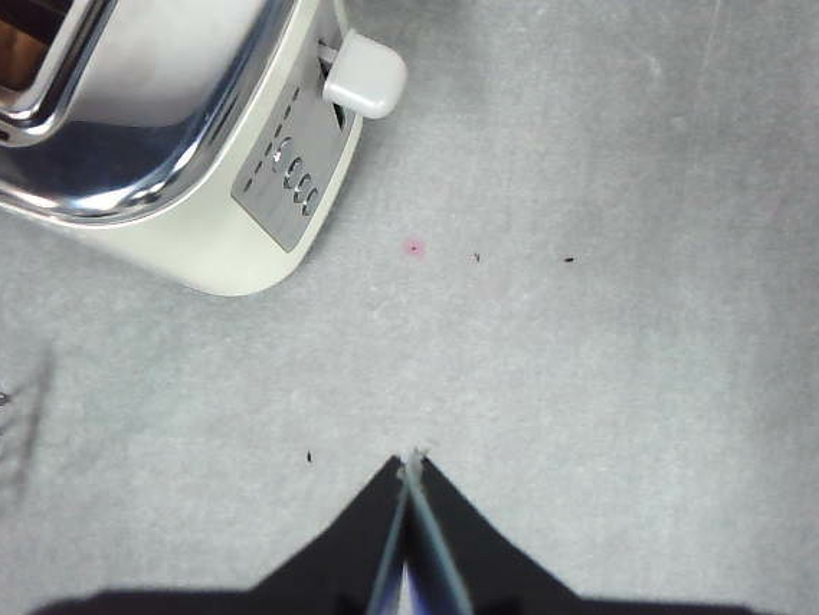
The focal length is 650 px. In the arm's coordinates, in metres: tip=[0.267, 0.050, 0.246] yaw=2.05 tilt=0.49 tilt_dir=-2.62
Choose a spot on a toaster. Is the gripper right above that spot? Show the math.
Toaster: pixel (176, 133)
Spot straight below the gripper: (423, 438)
Offset right in the image ≈ -0.071 m
Offset up in the image ≈ 0.091 m
Image right, in the arm's axes = (cos(yaw), sin(yaw)) = (cos(2.05), sin(2.05)) = (-0.461, 0.887)
Image up, in the arm's axes = (-sin(yaw), cos(yaw)) = (-0.887, -0.461)
Move = offset right × image right + offset up × image up = -0.071 × (-0.461, 0.887) + 0.091 × (-0.887, -0.461) = (-0.048, -0.105) m
New position = tip + move = (0.267, 0.050) + (-0.048, -0.105) = (0.219, -0.055) m
Length of the move = √((-0.048)² + (-0.105)²) = 0.115 m
Lined up (within 0.02 m)? 0.115 ≥ 0.02, so no
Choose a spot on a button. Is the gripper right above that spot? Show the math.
Button: pixel (304, 183)
Spot straight below the gripper: (423, 438)
Offset right in the image ≈ -0.053 m
Offset up in the image ≈ 0.112 m
Image right, in the arm's axes = (cos(yaw), sin(yaw)) = (cos(2.05), sin(2.05)) = (-0.461, 0.887)
Image up, in the arm's axes = (-sin(yaw), cos(yaw)) = (-0.887, -0.461)
Move = offset right × image right + offset up × image up = -0.053 × (-0.461, 0.887) + 0.112 × (-0.887, -0.461) = (-0.075, -0.099) m
New position = tip + move = (0.267, 0.050) + (-0.075, -0.099) = (0.192, -0.049) m
Length of the move = √((-0.075)² + (-0.099)²) = 0.124 m
Lined up (within 0.02 m)? 0.124 ≥ 0.02, so no
